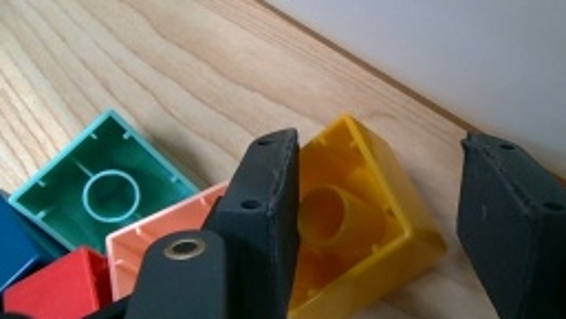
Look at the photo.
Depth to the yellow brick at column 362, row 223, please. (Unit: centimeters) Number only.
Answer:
8.7
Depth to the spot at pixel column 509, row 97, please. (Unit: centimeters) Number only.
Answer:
9.2
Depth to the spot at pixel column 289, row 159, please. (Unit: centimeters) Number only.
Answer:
8.9
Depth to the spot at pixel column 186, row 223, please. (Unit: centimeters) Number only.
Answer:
9.8
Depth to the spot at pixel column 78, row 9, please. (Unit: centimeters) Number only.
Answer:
21.3
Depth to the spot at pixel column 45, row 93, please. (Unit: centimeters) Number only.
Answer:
19.0
